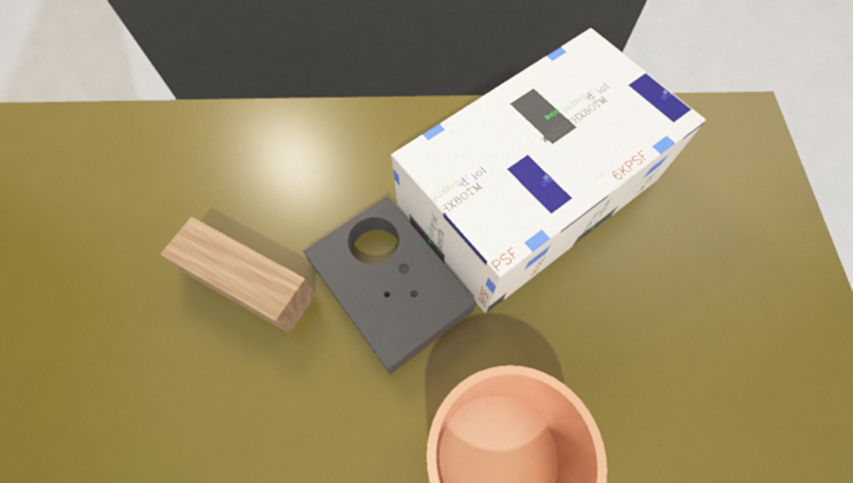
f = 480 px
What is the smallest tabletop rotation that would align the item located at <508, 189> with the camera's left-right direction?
38°
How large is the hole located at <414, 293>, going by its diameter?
0.5 cm
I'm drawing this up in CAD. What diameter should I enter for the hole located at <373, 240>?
4.0 cm
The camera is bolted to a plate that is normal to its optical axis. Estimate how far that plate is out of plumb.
66°
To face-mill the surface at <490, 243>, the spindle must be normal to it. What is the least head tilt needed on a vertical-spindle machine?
0°
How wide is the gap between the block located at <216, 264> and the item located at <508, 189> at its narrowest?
9.5 cm
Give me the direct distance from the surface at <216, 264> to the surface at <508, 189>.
21.4 cm
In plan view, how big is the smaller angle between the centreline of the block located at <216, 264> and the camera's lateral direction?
29°
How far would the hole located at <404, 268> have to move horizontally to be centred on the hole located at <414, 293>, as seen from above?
2.1 cm
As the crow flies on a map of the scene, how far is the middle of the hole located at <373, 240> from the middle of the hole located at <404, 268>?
3.3 cm
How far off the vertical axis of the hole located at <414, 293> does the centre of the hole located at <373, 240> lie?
5.3 cm
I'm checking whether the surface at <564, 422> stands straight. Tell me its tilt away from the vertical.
2°
